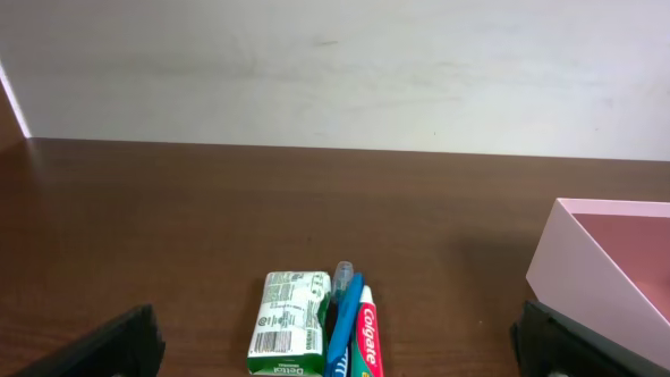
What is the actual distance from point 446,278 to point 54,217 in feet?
1.472

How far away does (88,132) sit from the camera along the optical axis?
637 millimetres

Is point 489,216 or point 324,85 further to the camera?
point 324,85

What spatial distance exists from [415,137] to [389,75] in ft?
0.375

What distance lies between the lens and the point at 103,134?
25.11 inches

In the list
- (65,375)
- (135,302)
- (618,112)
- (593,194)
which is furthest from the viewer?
(618,112)

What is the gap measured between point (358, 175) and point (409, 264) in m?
0.203

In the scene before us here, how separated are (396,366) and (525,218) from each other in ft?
0.924

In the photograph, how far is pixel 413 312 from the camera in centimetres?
31.9

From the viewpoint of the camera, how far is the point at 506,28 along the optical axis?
52.7 cm

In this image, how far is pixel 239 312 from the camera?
315 mm

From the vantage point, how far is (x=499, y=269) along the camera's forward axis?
14.58 inches

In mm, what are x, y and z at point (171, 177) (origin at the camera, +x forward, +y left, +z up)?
(529, 233, 15)

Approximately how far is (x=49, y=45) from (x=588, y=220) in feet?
2.461

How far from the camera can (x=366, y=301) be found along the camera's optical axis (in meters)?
0.300

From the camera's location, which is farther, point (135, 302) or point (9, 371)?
point (135, 302)

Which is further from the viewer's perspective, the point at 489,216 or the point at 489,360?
the point at 489,216

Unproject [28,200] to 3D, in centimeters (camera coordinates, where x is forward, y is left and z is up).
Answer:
(46.9, 38.8, -1.5)

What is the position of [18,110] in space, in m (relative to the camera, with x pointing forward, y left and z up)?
(0.622, 0.530, 0.130)

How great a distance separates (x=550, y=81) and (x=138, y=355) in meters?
0.642

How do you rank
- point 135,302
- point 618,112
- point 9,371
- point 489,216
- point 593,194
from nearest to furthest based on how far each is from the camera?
point 9,371, point 135,302, point 489,216, point 593,194, point 618,112

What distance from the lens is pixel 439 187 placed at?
0.519 meters

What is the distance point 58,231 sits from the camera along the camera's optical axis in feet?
1.354
